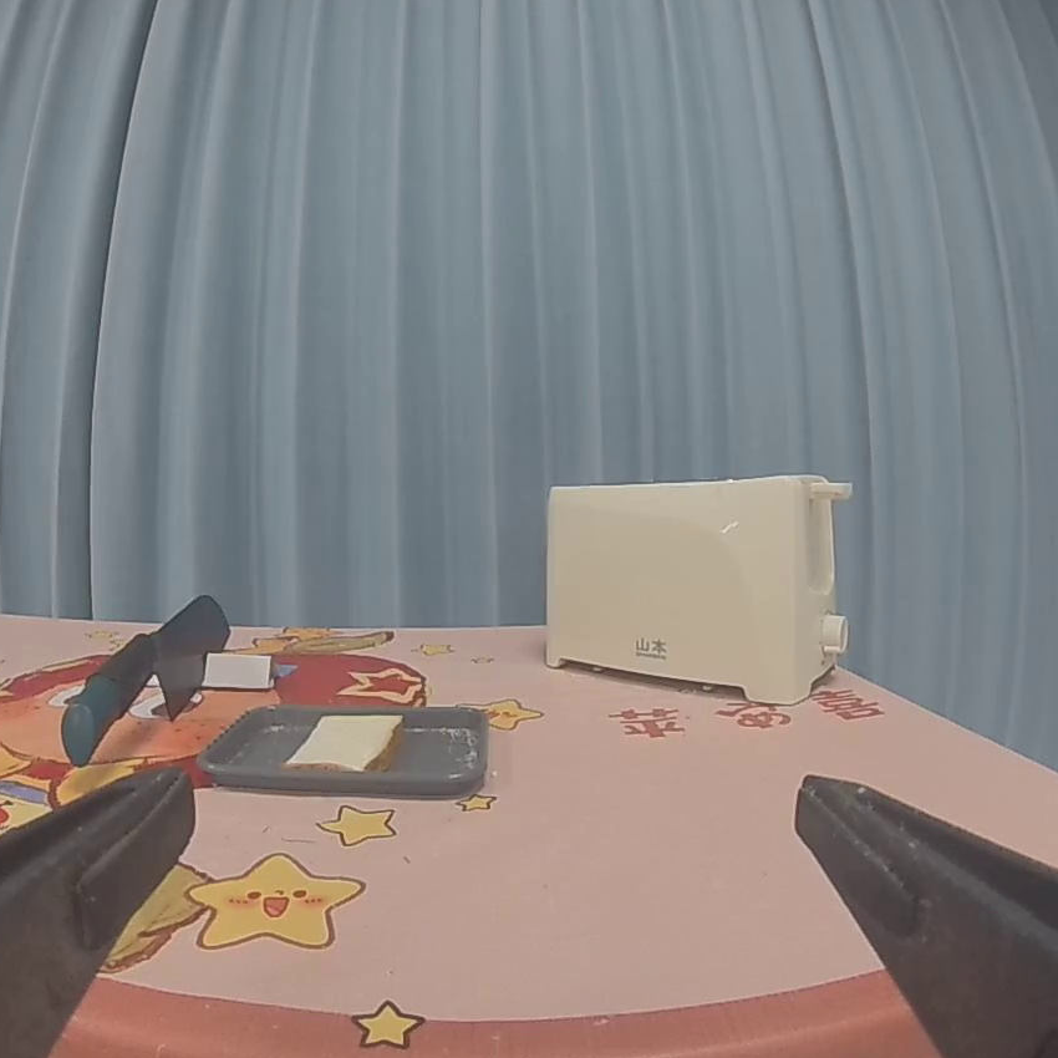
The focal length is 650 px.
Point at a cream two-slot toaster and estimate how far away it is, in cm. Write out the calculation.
Location: (703, 581)
Edge pixels: (696, 682), (699, 482)
Apparent size = sqrt((699 - 696)**2 + (682 - 482)**2) = 200 px
Real size ~ 14.8 cm
Distance from the camera = focal length * real size / apparent size = 650 * 14.8 / 200 = 48.1 cm
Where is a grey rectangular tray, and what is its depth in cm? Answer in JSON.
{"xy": [446, 741], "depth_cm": 37.3}
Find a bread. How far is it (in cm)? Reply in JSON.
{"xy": [355, 741], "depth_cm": 34.8}
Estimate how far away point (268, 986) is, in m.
0.165
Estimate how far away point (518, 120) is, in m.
1.265
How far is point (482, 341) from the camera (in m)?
1.235
